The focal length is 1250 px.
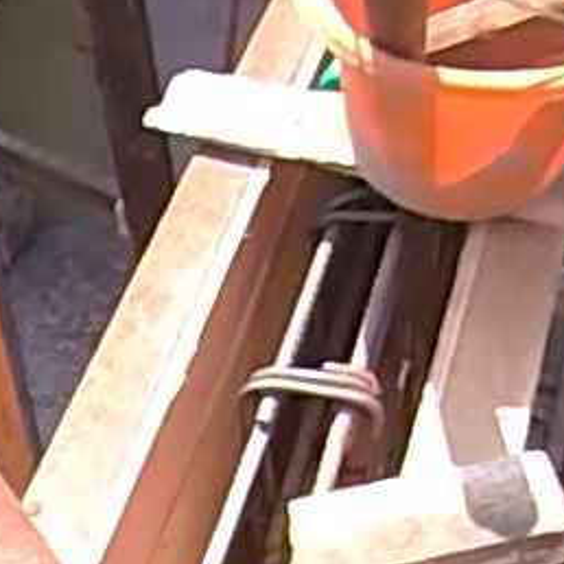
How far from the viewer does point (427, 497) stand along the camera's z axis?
0.69 metres

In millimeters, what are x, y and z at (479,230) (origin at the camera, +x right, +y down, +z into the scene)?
(137, -35, 874)

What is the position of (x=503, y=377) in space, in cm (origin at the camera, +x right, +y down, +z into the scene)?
(14.3, 6.1, 80.8)

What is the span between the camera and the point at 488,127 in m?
0.76

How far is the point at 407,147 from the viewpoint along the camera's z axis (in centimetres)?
81.6

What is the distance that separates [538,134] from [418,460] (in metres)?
0.21

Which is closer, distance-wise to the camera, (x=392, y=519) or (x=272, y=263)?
(x=392, y=519)

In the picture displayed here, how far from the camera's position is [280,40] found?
104.2 centimetres

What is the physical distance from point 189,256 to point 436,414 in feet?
0.70

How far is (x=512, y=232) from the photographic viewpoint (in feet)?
2.88

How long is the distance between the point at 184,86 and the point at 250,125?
5.8 centimetres

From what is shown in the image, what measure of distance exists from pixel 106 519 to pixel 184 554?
13.2cm

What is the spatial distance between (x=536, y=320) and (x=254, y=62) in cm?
34.0

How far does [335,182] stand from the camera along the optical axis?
925 millimetres

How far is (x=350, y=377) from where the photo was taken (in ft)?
2.72

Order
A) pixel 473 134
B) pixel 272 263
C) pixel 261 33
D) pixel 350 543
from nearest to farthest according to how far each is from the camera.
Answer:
1. pixel 350 543
2. pixel 473 134
3. pixel 272 263
4. pixel 261 33

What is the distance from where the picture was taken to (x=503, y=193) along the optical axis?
0.85 m

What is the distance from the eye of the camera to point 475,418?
2.591 ft

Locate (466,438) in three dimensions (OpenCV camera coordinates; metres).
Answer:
(0.115, 0.098, 0.783)

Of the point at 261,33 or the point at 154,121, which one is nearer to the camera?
the point at 154,121

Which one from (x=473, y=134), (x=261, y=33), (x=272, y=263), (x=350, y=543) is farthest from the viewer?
(x=261, y=33)

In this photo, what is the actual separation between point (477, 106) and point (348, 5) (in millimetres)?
142

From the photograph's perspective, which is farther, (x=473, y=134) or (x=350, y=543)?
(x=473, y=134)
